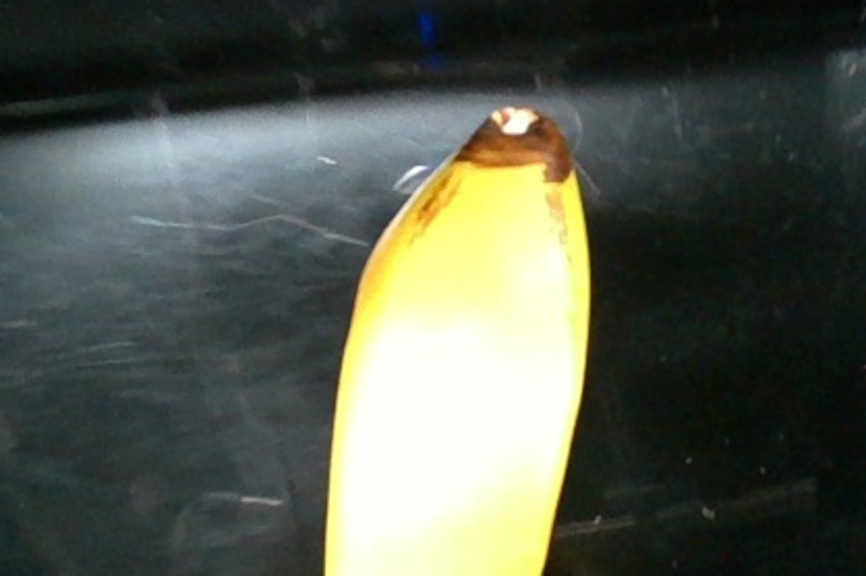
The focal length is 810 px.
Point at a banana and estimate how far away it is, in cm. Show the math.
Pixel: (463, 373)
Endpoints: (331, 450), (560, 485)
Size in pixels = √((560 - 331)² + (485 - 450)²) = 232 px
Actual size ≈ 3.4 cm
Distance = focal length · actual size / size in pixels = 810 · 3.4 / 232 = 11.9 cm
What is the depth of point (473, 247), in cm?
10.8
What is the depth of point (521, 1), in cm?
15.6
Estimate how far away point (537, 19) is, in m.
0.165
